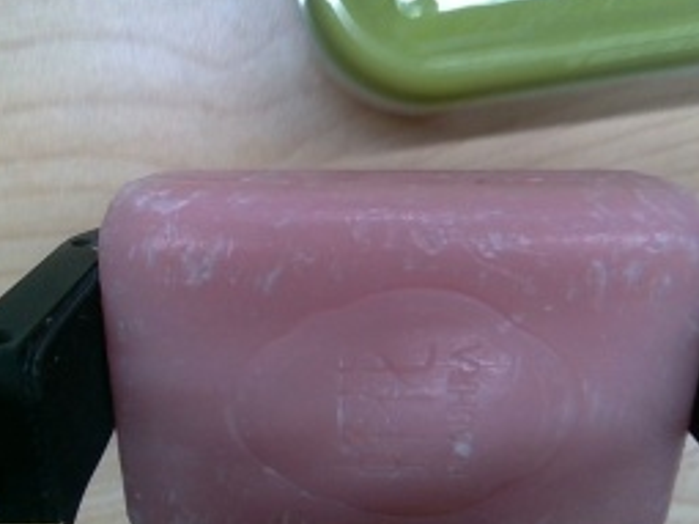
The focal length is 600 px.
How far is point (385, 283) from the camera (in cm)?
7.2
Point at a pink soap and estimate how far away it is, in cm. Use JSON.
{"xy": [409, 338], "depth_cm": 7.4}
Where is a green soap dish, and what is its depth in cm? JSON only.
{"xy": [470, 6], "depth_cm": 11.7}
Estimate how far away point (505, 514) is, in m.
0.08
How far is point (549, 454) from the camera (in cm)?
7.8
